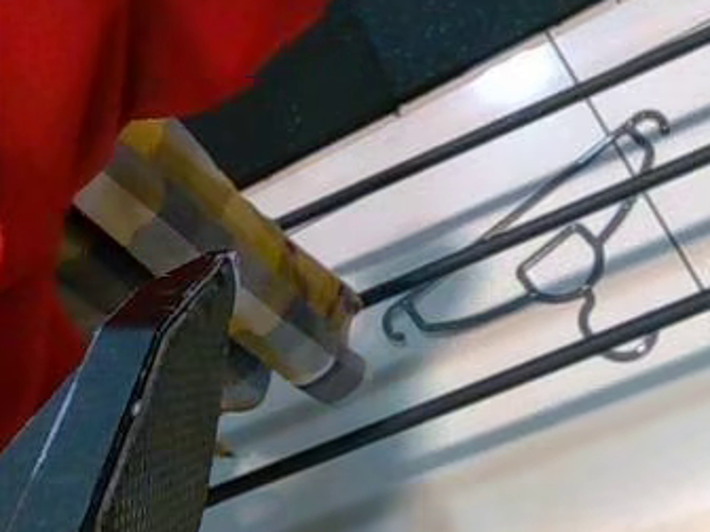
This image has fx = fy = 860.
Which is the closer of the two, the spot at pixel (17,514) or the spot at pixel (381,254)?
Answer:
The closer one is the spot at pixel (17,514).
is the spot at pixel (79,267) more distant from the lens than the spot at pixel (375,108)
Answer:
No
How long would a straight line from the spot at pixel (375,87) to the spot at pixel (79,267) be in cm? Round it.
Answer:
That's roughly 58 centimeters.
